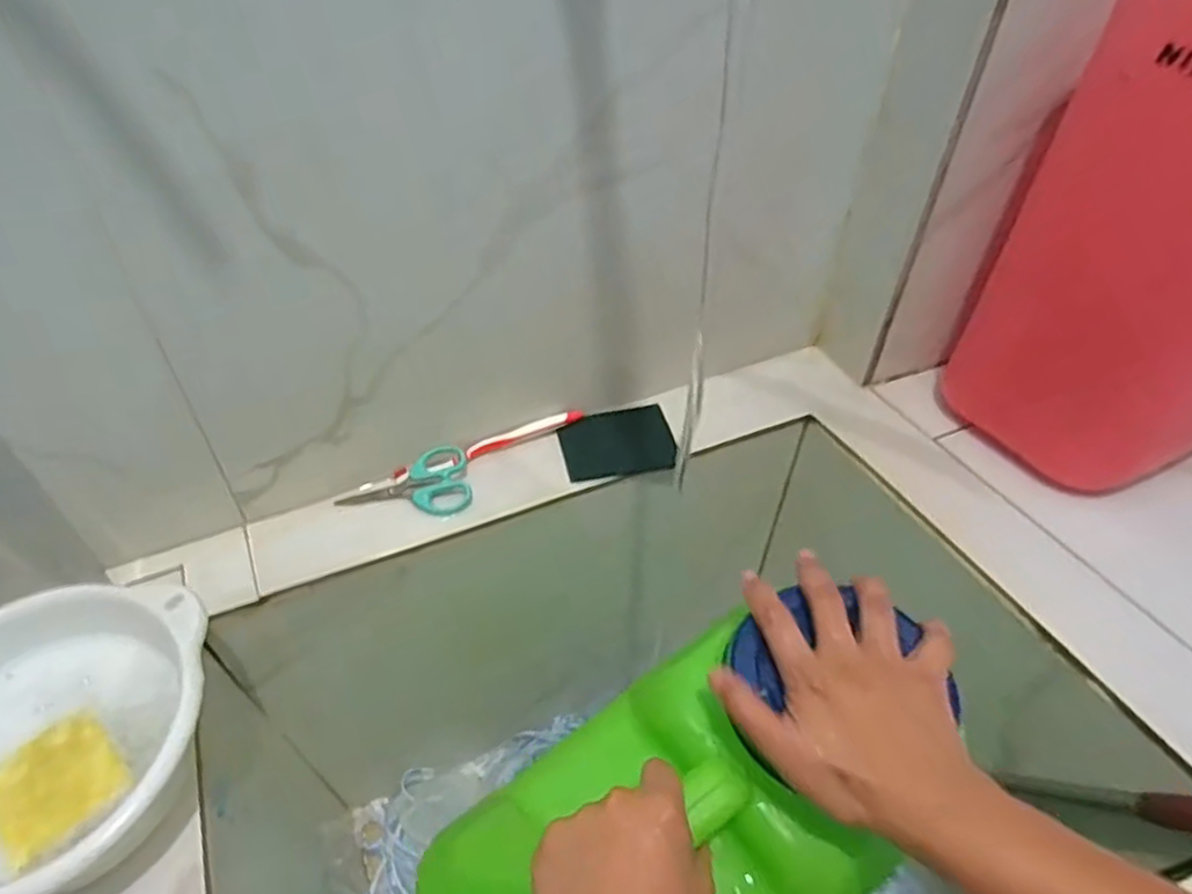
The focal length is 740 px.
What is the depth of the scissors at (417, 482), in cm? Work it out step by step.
Opposite edges: (338, 505), (454, 446)
Real span across the line of sight ≈ 11.6 cm
Apparent span = √((454 - 338)² + (505 - 446)²) = 130 px
Distance = focal length × real span / apparent span = 740 × 11.6 / 130 = 66.0 cm
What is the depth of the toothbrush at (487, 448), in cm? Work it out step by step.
Opposite edges: (396, 478), (583, 413)
Real span across the line of sight ≈ 18.3 cm
Apparent span = √((583 - 396)² + (478 - 413)²) = 198 px
Distance = focal length × real span / apparent span = 740 × 18.3 / 198 = 68.4 cm
